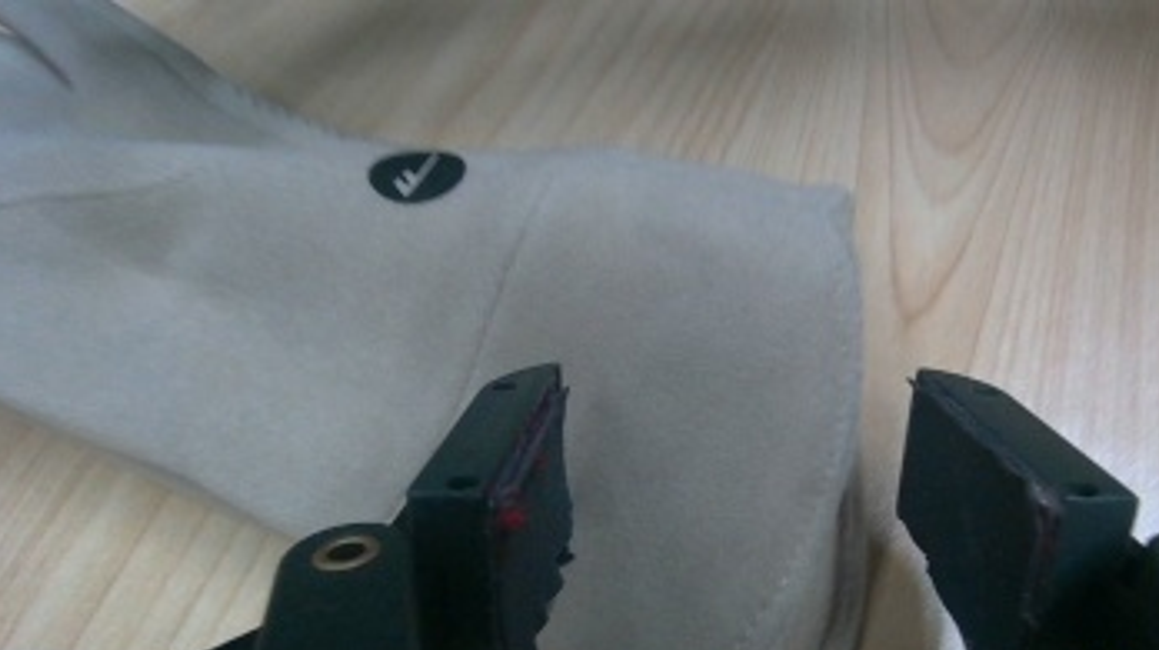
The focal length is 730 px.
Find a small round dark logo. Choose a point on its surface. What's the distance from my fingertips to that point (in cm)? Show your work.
Where the fingertips would meet: pixel (731, 448), depth: about 11.4 cm
Small round dark logo: pixel (411, 175), depth: about 13.9 cm
Ahead = object depth - fingertip depth = 13.9 - 11.4 = 2.5 cm
Right of the fingertips: about -6.0 cm
Down from the fingertips: about -5.1 cm
Total distance = sqrt(ahead^2 + right^2 + down^2) = sqrt(2.5^2 + (-6.0)^2 + (-5.1)^2) = 8.3 cm
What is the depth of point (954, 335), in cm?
13.0
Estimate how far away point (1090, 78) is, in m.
0.160
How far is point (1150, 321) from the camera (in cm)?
12.7
